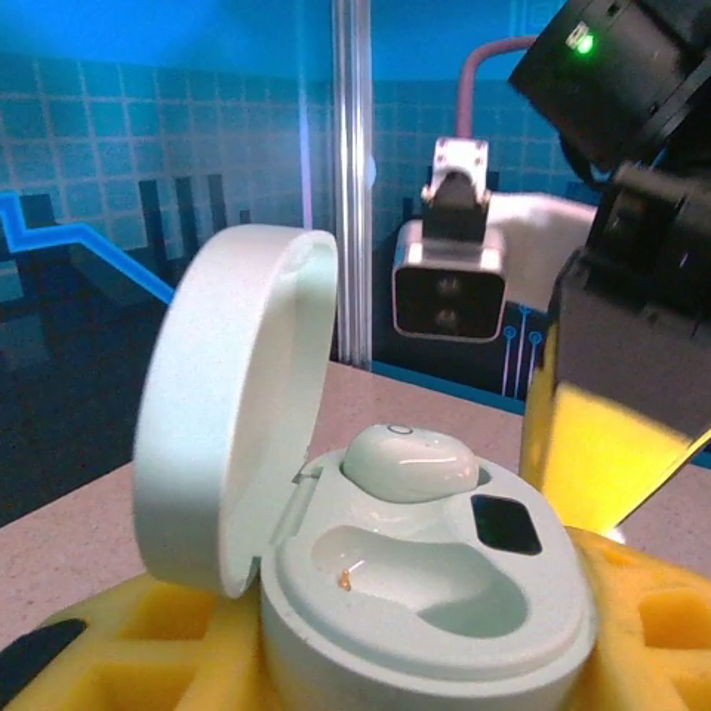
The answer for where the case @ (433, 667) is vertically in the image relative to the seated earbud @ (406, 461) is down.
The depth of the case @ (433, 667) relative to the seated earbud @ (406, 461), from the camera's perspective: closer.
